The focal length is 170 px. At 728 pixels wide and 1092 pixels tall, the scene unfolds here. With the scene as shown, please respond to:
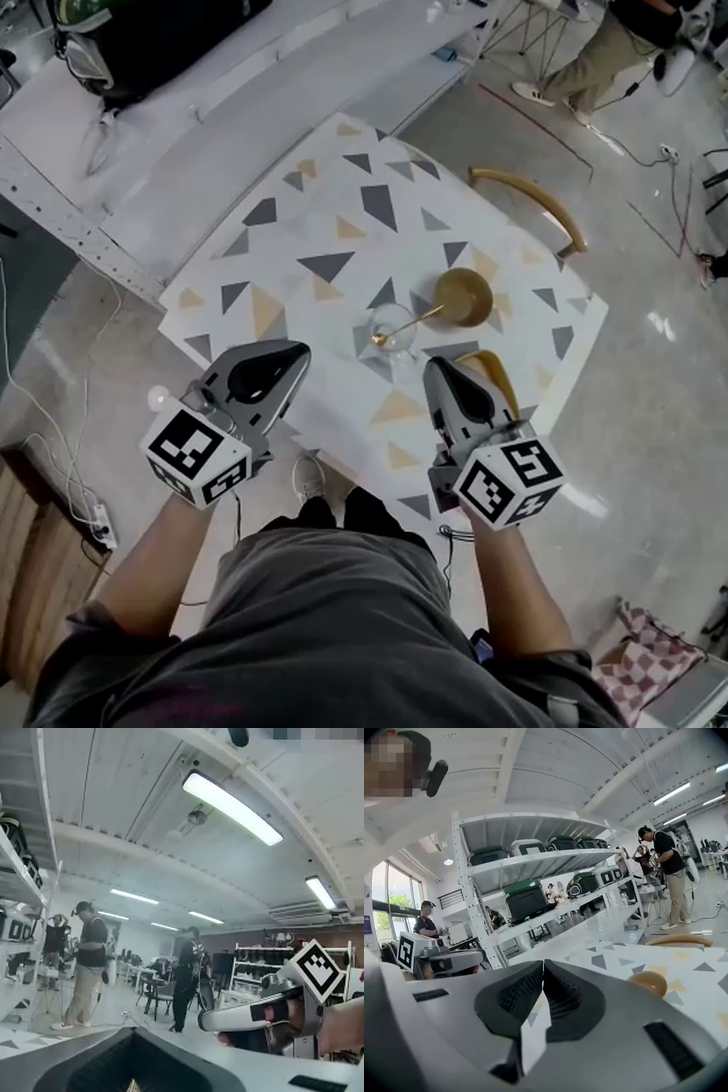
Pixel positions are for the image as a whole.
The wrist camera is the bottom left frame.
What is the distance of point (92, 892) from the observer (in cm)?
425.4

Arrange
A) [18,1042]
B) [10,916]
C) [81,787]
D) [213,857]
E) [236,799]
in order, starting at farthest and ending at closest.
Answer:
[213,857] → [81,787] → [236,799] → [10,916] → [18,1042]

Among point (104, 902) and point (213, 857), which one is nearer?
point (213, 857)

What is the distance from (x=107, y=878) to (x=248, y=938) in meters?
4.077

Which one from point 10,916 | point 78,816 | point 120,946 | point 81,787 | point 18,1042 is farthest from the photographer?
point 120,946

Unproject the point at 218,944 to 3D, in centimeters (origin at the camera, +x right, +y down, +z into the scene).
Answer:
(108.2, 100.5, 526.0)

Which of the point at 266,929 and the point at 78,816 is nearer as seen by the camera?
the point at 78,816

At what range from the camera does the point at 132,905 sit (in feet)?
14.729

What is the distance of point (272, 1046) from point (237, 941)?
17.081 ft

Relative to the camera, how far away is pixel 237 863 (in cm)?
307.2

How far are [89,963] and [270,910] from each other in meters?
4.197

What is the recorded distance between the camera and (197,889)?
161.38 inches

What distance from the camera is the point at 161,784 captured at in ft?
5.775

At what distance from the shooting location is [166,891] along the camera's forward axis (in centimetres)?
439.3

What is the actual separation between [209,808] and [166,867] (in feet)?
4.023

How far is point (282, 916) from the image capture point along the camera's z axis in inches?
172.44

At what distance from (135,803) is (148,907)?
9.653ft

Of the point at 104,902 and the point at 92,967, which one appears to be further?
the point at 104,902

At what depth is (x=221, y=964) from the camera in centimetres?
519.0

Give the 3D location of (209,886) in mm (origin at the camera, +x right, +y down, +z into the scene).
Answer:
(546, -454, 3563)

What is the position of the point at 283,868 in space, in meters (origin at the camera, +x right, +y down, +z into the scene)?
(1.699, -0.715, 2.945)

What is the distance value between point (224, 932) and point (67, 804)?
4868 mm

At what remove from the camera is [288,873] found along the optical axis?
3063 mm
